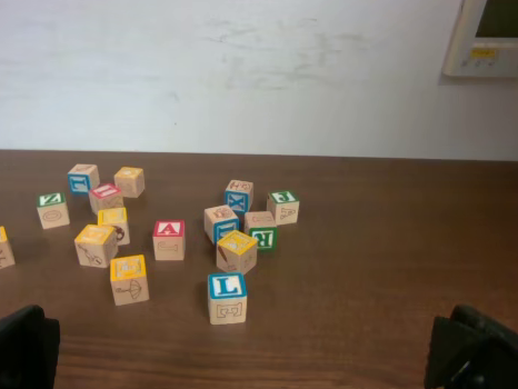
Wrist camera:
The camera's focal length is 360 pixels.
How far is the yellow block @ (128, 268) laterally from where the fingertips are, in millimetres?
Approximately 87 mm to the left.
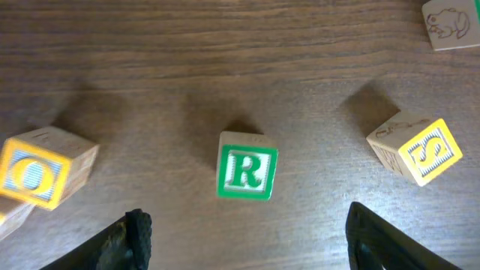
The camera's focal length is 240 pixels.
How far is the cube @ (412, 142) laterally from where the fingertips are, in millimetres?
Approximately 100 mm to the right.
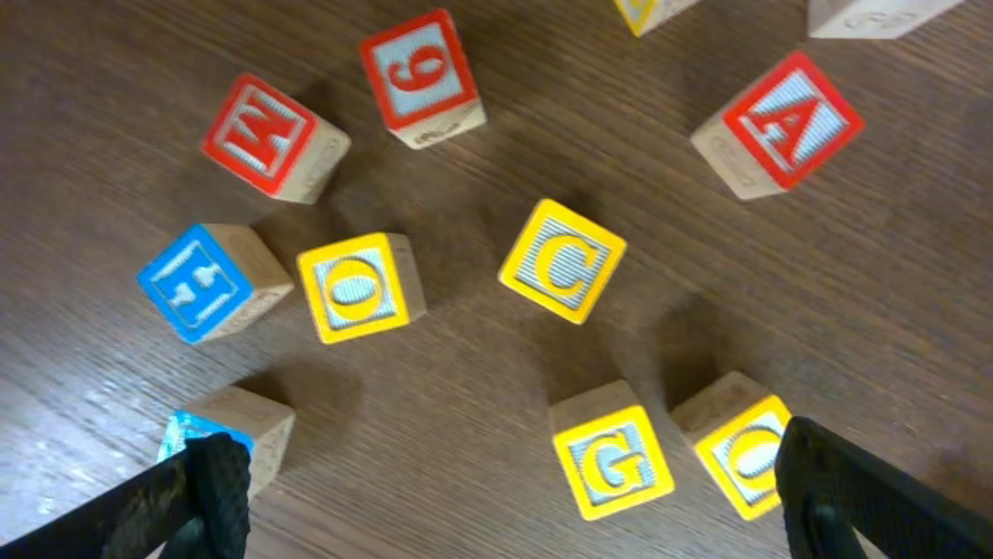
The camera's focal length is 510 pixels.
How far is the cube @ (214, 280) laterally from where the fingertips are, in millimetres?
Approximately 91 mm to the left.
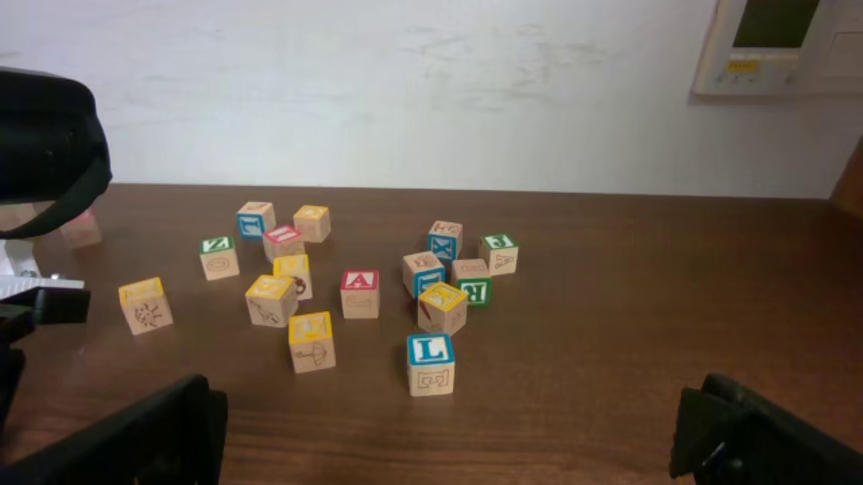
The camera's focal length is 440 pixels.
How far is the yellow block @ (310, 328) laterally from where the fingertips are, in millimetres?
Approximately 87 mm to the left.
